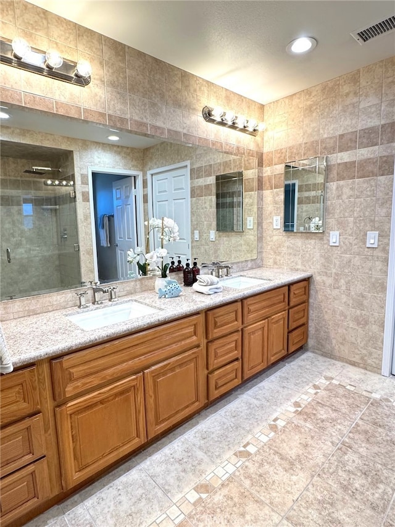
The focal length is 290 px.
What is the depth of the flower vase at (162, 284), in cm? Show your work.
Edges: (158, 277), (158, 293)
Real size ≈ 11.7 cm
Apparent size = 293 − 277 = 16 px
Distance from the camera = focal length × real size / apparent size = 290 × 11.7 / 16 = 212.1 cm
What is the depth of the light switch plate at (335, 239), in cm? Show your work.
Edges: (334, 231), (334, 246)
Real size ≈ 13.8 cm
Apparent size = 246 − 231 = 15 px
Distance from the camera = focal length × real size / apparent size = 290 × 13.8 / 15 = 266.8 cm
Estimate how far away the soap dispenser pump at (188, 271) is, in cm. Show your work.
Edges: (187, 259), (187, 286)
Real size ≈ 22.6 cm
Apparent size = 286 − 259 = 27 px
Distance from the camera = focal length × real size / apparent size = 290 × 22.6 / 27 = 242.7 cm
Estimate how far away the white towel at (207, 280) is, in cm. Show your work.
Edges: (196, 280), (219, 280)
Real size ≈ 16.7 cm
Apparent size = 219 − 196 = 23 px
Distance from the camera = focal length × real size / apparent size = 290 × 16.7 / 23 = 210.6 cm
